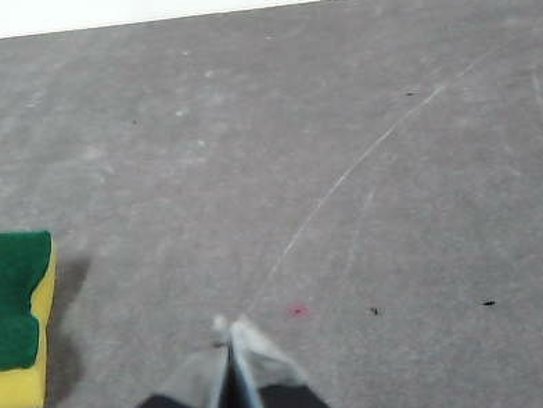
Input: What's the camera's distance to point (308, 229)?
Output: 36.6 cm
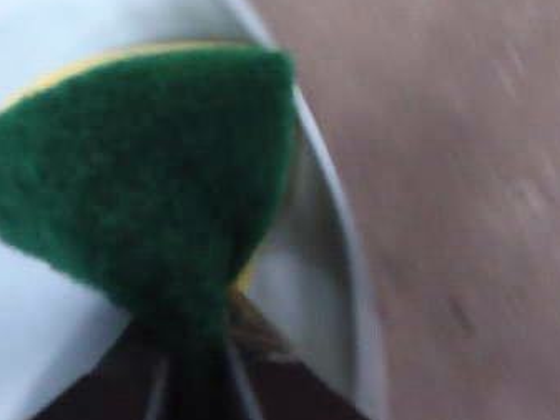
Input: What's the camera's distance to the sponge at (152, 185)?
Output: 11.8 cm
